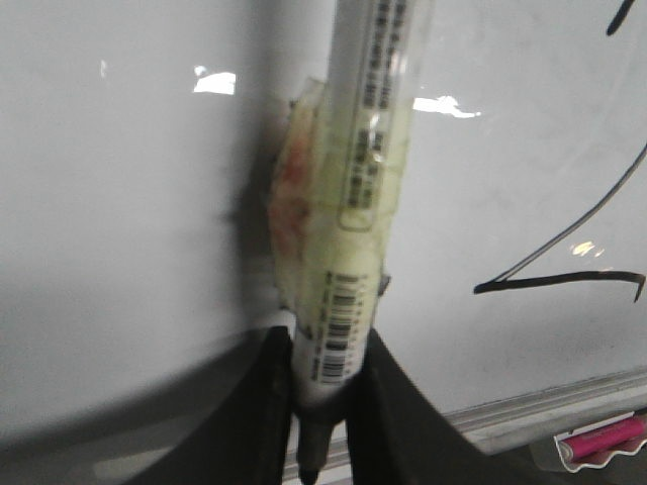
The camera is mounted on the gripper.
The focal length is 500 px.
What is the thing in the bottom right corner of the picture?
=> A pink, tube-shaped object, possibly a marker
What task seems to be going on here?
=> A marker-like tool seems to be held up to a whiteboard, perhaps to write or draw on it.
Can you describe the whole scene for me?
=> A blurry, pale stick-shaped object with black printing and a yellowish wrapping runs down the middle of the view, with a dark tip at the bottom. Behind it is a smooth grey-white board with bright reflections and thin black lines on the right. A metal-looking edge runs along the bottom, with something pink in the corner.
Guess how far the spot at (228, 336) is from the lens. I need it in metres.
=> 0.114 meters.
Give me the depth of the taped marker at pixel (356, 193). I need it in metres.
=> 0.072 meters.
